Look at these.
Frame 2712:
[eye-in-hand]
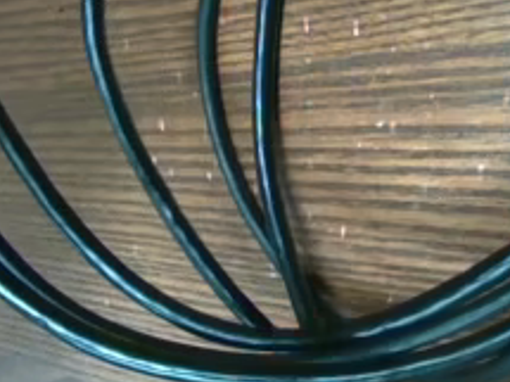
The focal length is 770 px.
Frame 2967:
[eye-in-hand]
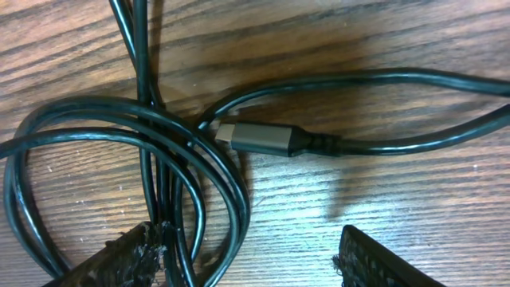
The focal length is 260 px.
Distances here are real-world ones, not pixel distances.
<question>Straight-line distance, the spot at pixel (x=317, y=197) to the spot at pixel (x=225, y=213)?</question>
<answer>1.6 in</answer>
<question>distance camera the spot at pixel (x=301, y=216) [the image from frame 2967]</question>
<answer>4.3 in</answer>
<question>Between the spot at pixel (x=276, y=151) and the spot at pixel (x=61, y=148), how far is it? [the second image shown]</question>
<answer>3.8 in</answer>
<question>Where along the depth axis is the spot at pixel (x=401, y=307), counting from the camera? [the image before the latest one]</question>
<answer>6.0 in</answer>
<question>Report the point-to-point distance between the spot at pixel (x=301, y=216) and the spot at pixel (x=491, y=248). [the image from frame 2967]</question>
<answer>2.9 in</answer>
